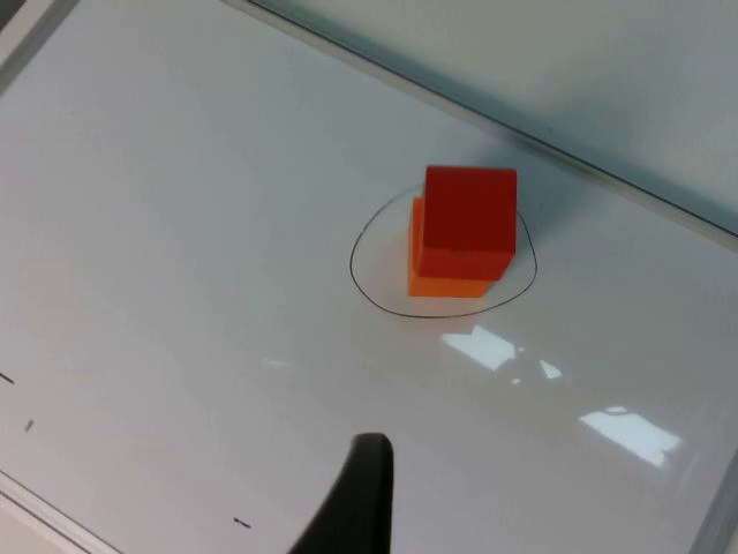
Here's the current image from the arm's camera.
Can you tell how far pixel (376,317) is from the camera? Round it. Answer in a sentence. Pixel (376,317) sits 56 cm from the camera.
Pixel (549,399) and pixel (580,174): how much farther off is the second one? Round it. Answer in a sentence. The depth gap between pixel (549,399) and the farther pixel (580,174) is 10 cm.
Estimate the camera's range to pixel (295,423). Round it. Answer in a sentence. The distance from the camera to pixel (295,423) is 51 cm.
How far from the camera would you say pixel (712,509) is? Round it. Answer in a sentence. Relative to the camera, pixel (712,509) sits at a depth of 47 cm.
Is pixel (57,297) more distant from the camera than 75 cm? No.
Pixel (430,416): more than 100 cm from the lens or not? No.
What distance separates pixel (376,317) from pixel (580,174)? Round it. Answer in a sentence. The direct distance between pixel (376,317) and pixel (580,174) works out to 22 cm.
How far apart, point to point, are pixel (430,416) and pixel (549,399)? Round it. Answer in a sentence. The straight-line distance between pixel (430,416) and pixel (549,399) is 9 cm.
